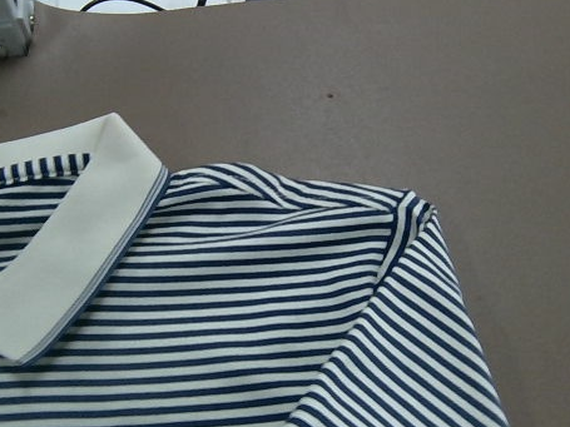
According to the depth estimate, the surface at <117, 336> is 0.240 m from the camera.
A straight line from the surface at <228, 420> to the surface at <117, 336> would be 0.059 m long.
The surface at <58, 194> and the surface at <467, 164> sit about 0.200 m from each other.
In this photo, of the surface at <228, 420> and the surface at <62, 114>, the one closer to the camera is the surface at <228, 420>.
